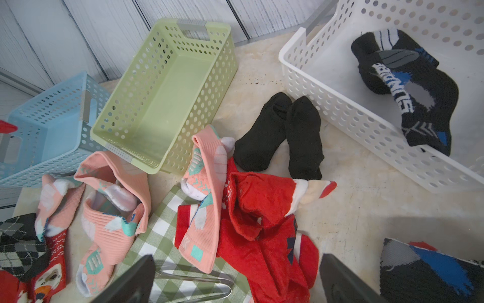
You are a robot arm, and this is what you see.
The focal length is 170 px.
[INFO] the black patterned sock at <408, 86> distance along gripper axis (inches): 5.8
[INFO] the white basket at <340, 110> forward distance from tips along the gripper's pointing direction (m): 0.186
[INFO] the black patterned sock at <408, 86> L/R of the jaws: right
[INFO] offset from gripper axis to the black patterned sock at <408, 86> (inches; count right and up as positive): [7.5, 2.9]
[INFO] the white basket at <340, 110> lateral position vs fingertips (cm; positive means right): 14.4
